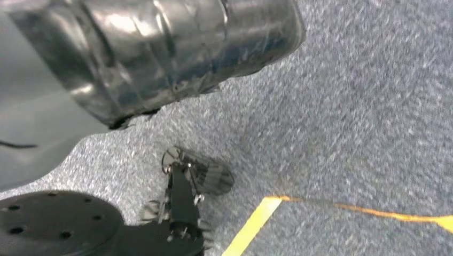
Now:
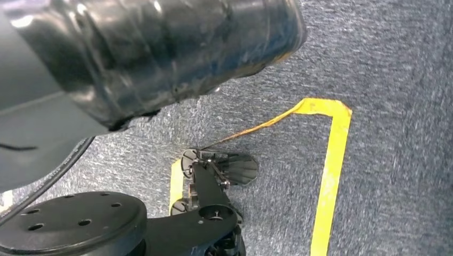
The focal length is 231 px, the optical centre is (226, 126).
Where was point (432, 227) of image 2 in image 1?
out of view
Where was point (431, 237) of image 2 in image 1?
out of view
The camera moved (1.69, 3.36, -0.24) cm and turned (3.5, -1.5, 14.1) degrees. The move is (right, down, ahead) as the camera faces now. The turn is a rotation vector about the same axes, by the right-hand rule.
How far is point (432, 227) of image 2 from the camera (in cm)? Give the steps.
Match in image 1: out of view, so can't triangulate
Estimated depth ≈ 57.7 cm
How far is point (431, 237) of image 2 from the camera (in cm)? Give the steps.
Match in image 1: out of view, so can't triangulate
Estimated depth ≈ 58.0 cm
